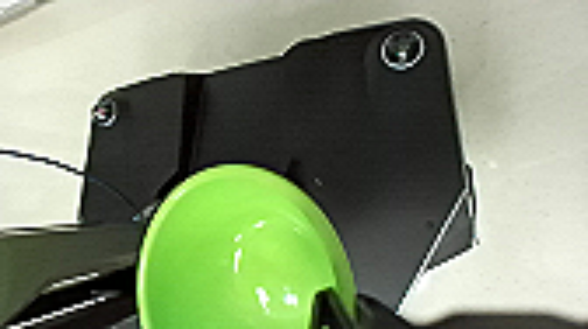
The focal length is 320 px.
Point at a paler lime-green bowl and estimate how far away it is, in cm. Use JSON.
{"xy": [243, 253], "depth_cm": 18.4}
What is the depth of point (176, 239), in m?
0.17
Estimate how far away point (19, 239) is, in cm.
16.9
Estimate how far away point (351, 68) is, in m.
0.44
